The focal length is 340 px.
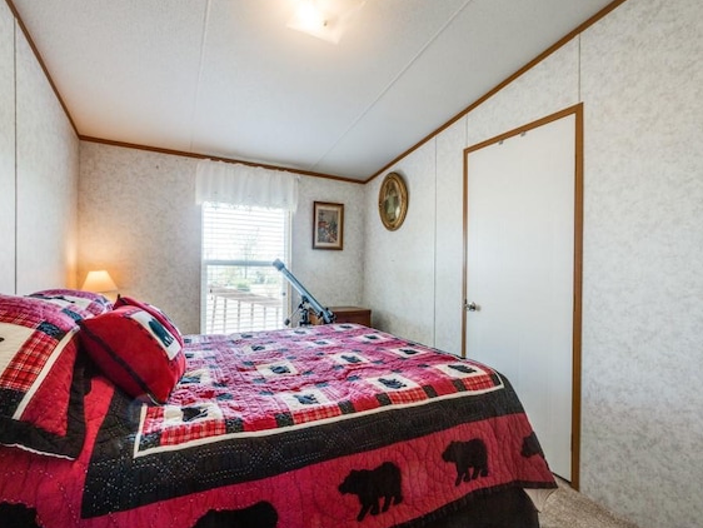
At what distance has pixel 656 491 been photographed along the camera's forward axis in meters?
1.62

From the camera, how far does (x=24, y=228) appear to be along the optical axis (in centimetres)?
173

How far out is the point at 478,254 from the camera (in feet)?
8.67

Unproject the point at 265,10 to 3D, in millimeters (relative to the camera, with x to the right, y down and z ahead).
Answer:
(-445, -1300, 1748)

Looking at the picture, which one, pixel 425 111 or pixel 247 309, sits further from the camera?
pixel 247 309

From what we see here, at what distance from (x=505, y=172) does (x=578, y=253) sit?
2.53 ft

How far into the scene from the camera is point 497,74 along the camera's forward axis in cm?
240

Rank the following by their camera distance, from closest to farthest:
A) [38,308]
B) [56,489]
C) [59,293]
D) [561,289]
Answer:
[56,489] < [38,308] < [59,293] < [561,289]

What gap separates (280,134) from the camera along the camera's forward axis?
302cm

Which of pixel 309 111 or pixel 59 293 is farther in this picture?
pixel 309 111

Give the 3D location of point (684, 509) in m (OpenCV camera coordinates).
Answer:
(1.46, 1.08, 1.53)

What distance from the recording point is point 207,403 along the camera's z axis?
1.13m

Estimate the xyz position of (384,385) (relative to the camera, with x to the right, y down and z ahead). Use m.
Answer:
(0.13, 0.48, 1.32)

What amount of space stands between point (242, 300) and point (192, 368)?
2.02m

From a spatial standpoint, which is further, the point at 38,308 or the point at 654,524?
the point at 654,524

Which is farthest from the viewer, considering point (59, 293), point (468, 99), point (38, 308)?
point (468, 99)

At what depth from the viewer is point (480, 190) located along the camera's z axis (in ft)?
8.64

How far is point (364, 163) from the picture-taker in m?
3.76

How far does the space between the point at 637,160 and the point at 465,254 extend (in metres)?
1.20

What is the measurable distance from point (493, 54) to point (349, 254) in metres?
2.50

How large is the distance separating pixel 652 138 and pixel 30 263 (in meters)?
3.31

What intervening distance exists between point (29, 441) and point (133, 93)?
2.38m

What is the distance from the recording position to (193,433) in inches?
36.1
